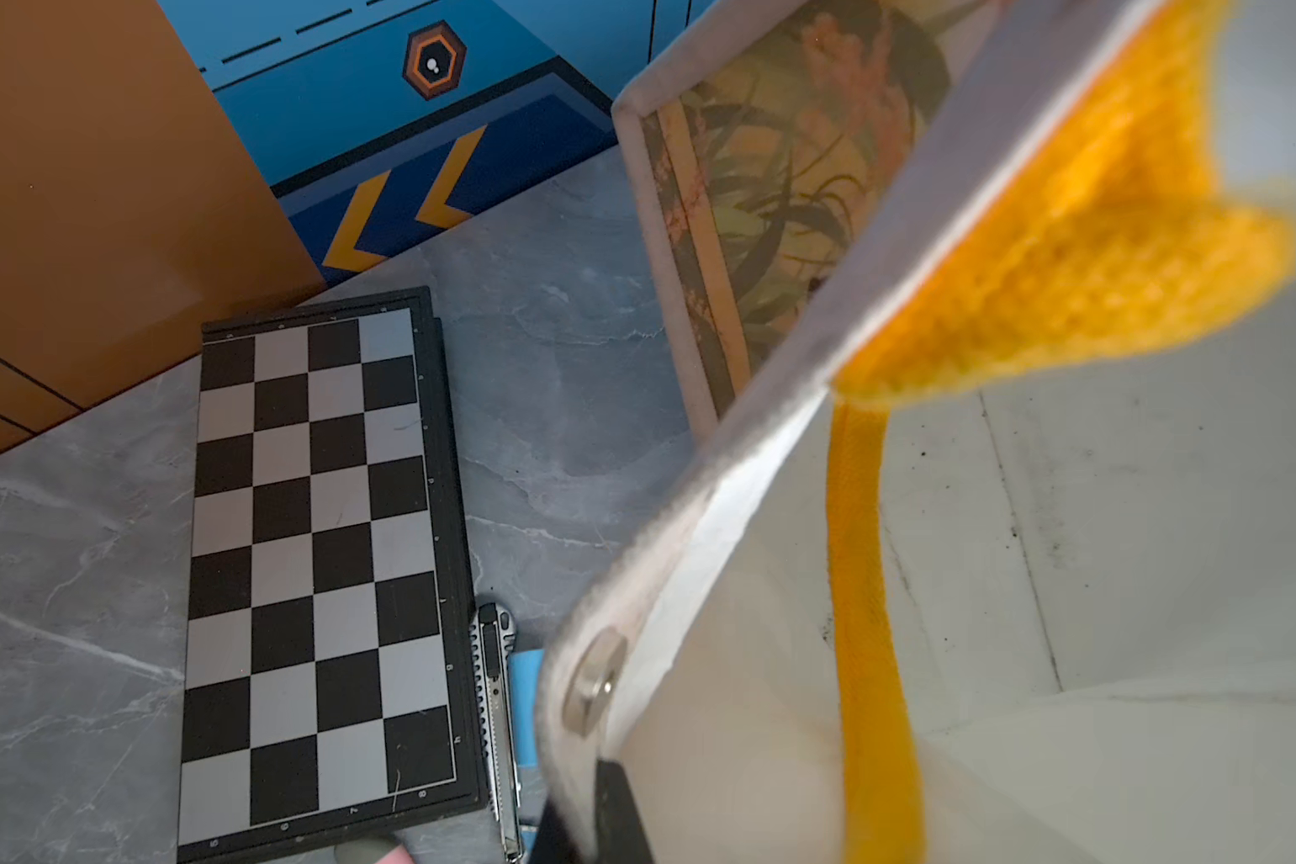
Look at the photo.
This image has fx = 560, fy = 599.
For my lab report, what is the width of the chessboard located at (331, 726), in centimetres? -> 16.1 centimetres
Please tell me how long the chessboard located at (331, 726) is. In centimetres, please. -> 31.4 centimetres
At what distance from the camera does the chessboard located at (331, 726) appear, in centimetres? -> 30.6 centimetres
